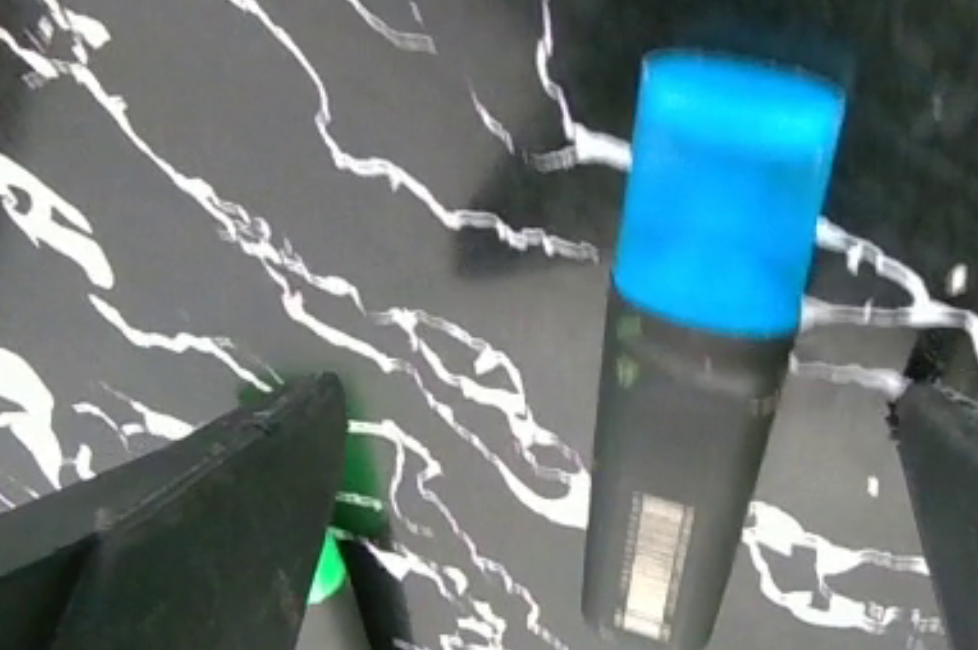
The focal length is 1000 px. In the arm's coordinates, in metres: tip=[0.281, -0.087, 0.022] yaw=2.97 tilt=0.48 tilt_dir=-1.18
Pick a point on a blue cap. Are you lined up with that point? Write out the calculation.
Blue cap: at (738, 131)
Where the gripper would land: (623, 405)
Gap right in the image ≈ 0.016 m
Gap up in the image ≈ 0.044 m
Image right, in the arm's axes = (cos(yaw), sin(yaw)) = (cos(2.97), sin(2.97)) = (-0.985, 0.171)
Image up, in the arm's axes = (-sin(yaw), cos(yaw)) = (-0.171, -0.985)
Move = gap right × image right + gap up × image up = 0.016 × (-0.985, 0.171) + 0.044 × (-0.171, -0.985) = (-0.023, -0.041) m
Goal = tip + move = (0.281, -0.087) + (-0.023, -0.041) = (0.258, -0.128) m
Length of the move = √((-0.023)² + (-0.041)²) = 0.047 m
Lined up (within 0.02 m)? 0.047 ≥ 0.02, so no
